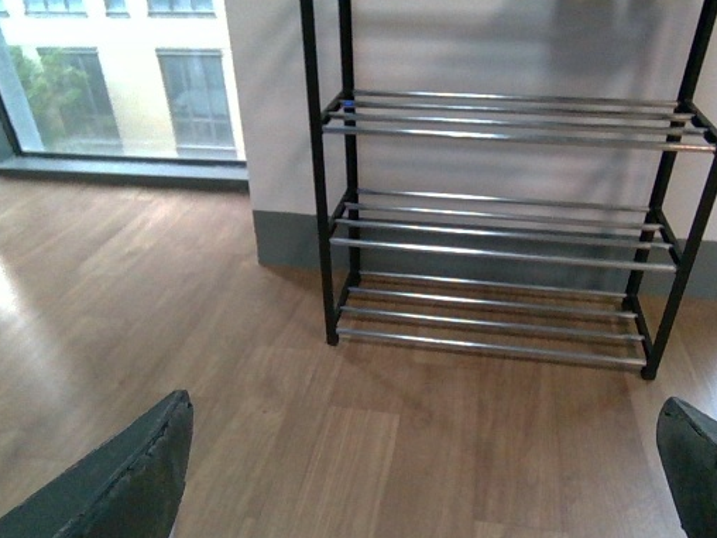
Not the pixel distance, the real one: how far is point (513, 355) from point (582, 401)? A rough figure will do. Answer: ~5 inches.
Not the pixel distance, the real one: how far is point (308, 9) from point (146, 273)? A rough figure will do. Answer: ~27 inches.
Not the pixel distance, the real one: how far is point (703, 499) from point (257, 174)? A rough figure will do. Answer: ~41 inches.
